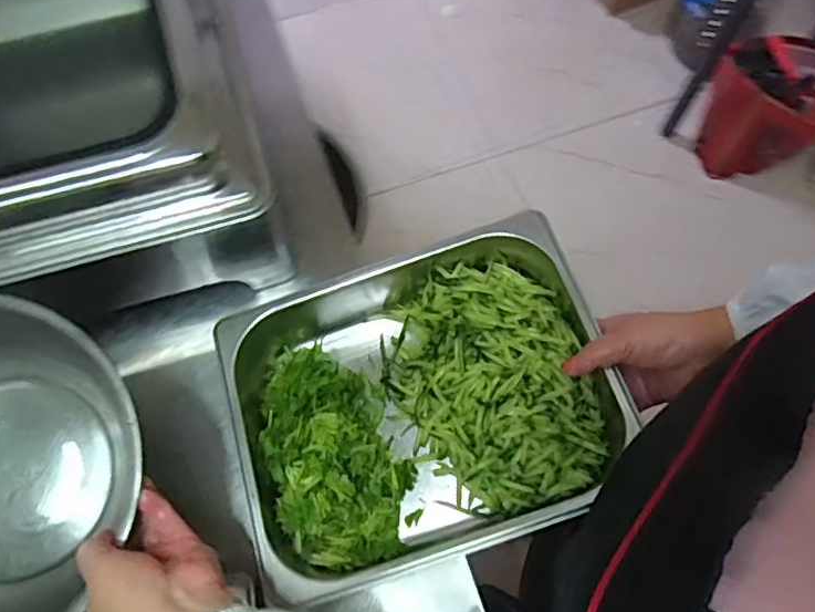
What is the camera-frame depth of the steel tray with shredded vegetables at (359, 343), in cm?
56.8
